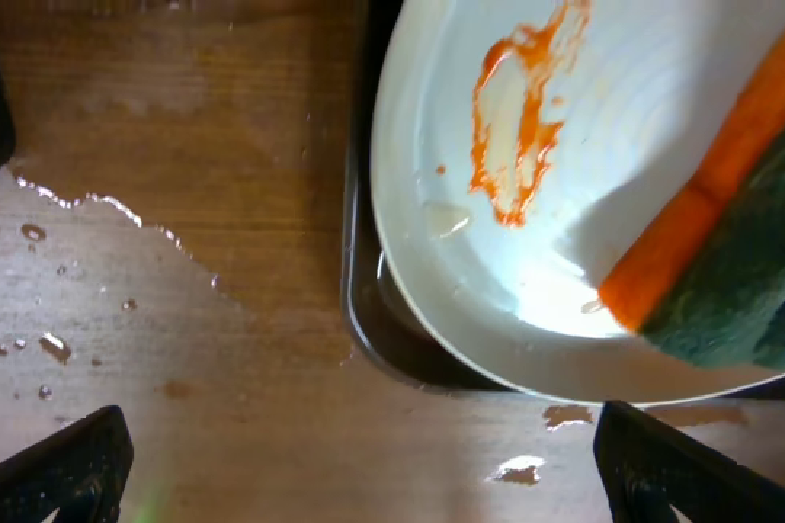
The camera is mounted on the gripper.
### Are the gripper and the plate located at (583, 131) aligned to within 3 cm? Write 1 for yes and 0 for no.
0

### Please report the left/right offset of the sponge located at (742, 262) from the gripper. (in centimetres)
right by 10.4 cm

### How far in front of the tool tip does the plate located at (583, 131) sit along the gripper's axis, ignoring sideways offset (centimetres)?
7.1 cm

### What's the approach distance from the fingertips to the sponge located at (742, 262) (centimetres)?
4.5 cm

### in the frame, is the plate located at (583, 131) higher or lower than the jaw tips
higher

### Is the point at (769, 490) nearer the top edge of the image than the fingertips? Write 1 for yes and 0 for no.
0

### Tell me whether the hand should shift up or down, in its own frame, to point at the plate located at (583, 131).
up

